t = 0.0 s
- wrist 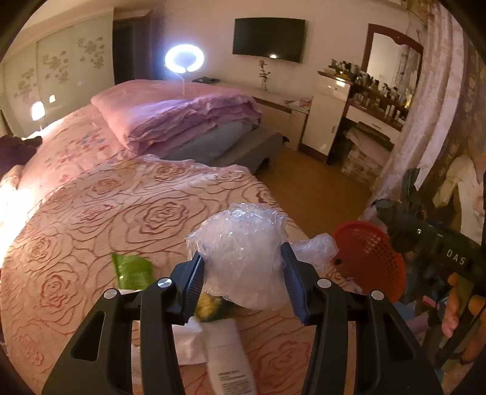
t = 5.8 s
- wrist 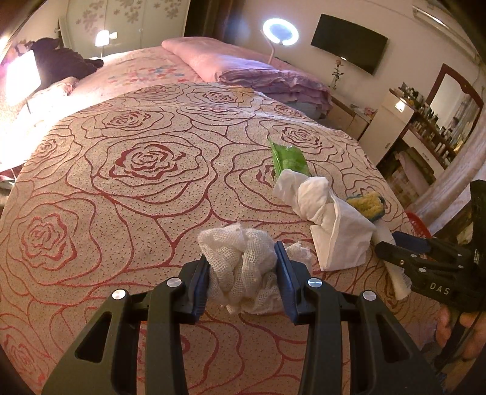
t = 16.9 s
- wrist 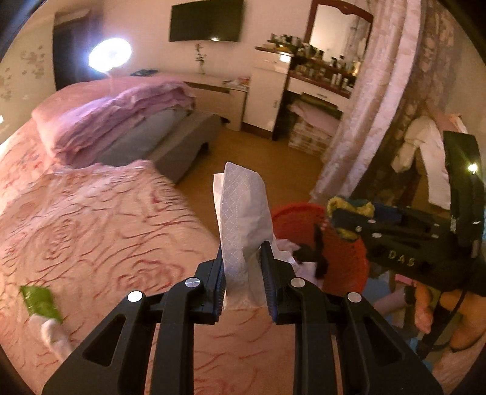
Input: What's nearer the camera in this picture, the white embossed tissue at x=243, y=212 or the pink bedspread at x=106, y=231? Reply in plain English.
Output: The white embossed tissue sits closer.
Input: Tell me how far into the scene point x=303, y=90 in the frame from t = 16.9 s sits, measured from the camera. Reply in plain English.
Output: 116.6 cm.
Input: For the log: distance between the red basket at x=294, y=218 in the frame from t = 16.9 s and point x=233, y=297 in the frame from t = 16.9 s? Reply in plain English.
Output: Around 26.3 cm, point to point.
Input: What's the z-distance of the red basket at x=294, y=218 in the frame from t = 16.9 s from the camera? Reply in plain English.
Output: Roughly 34.7 cm from the viewpoint.
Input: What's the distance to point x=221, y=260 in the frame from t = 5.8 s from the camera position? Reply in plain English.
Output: It's 9.3 cm away.
